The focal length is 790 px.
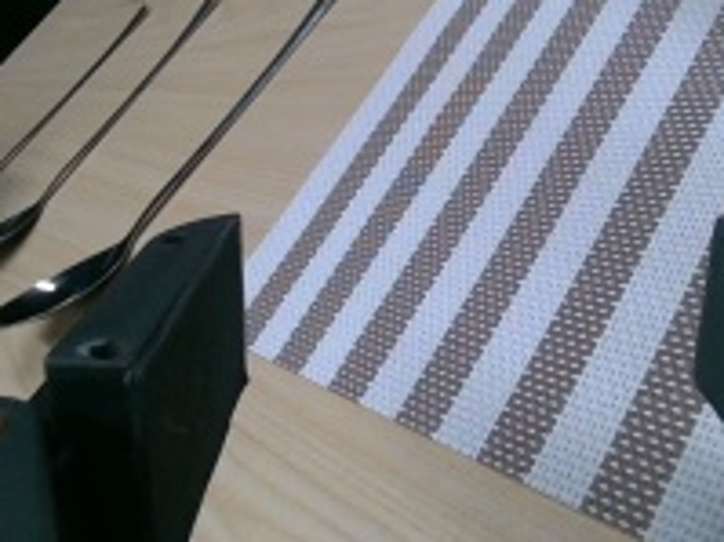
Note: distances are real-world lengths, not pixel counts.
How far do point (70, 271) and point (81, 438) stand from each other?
219mm

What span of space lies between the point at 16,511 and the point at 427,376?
112 mm

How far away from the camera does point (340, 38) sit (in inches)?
11.14

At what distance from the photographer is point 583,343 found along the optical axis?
0.144m

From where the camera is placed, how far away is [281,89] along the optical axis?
0.937 feet

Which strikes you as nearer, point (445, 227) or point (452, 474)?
point (452, 474)

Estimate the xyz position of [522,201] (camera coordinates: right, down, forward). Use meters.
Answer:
(0.036, -0.016, 0.175)

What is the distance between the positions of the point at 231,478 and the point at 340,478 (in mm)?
32

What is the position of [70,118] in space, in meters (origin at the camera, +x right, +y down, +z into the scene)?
(-0.156, -0.082, 0.426)

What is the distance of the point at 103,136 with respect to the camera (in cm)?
37.4

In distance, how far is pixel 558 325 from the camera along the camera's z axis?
15.0 cm

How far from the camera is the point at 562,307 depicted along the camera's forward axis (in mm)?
151

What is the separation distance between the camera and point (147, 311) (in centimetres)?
7.8

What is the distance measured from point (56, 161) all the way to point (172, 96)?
82 millimetres

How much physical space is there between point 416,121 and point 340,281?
5.3 centimetres

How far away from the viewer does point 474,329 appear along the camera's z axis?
162 mm

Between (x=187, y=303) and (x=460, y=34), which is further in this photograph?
(x=460, y=34)

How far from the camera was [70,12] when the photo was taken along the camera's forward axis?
0.596 meters

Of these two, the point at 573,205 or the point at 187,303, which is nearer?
the point at 187,303

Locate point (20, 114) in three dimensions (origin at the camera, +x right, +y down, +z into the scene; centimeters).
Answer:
(-21.2, -9.8, 49.3)

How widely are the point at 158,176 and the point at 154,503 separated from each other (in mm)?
249

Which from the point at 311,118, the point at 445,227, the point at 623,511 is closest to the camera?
the point at 623,511

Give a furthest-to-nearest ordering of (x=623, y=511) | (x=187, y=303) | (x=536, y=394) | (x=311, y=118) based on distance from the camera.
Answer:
(x=311, y=118)
(x=536, y=394)
(x=623, y=511)
(x=187, y=303)
